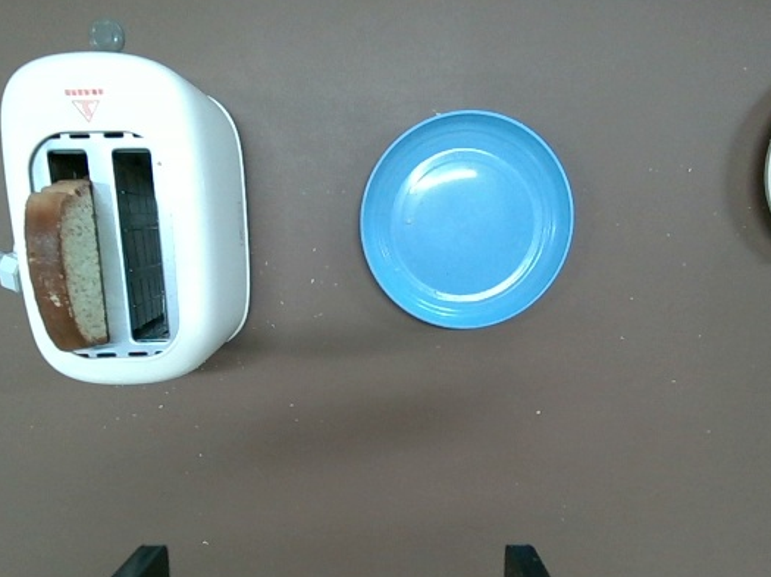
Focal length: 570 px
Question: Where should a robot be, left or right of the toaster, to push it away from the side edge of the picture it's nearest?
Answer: left

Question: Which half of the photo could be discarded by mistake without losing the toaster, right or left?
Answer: right

